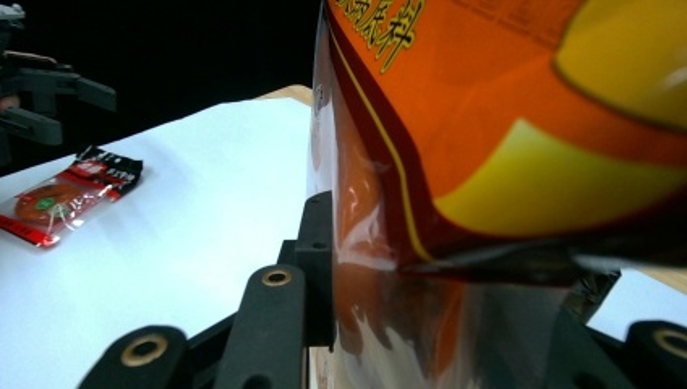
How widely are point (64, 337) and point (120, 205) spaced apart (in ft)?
0.573

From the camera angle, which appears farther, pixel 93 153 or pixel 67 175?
pixel 93 153

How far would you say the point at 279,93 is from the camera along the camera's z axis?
690mm

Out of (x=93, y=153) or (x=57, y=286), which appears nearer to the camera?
(x=57, y=286)

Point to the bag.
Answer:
(486, 162)

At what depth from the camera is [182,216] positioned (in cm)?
41.2

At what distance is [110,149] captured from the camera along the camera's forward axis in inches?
20.66

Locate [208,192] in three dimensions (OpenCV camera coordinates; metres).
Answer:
(-0.170, -0.003, 0.445)

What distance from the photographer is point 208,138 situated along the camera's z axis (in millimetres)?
547

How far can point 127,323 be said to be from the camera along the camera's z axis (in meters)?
0.306

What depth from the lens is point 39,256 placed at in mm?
365

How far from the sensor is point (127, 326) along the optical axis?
30.4cm

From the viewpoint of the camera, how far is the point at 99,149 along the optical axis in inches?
19.65

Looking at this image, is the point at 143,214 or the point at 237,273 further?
the point at 143,214

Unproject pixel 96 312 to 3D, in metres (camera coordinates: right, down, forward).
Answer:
(-0.222, 0.106, 0.315)

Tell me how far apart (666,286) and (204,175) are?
1.731 feet

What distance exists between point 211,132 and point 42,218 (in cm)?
24.6

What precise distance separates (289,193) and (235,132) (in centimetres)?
18.7
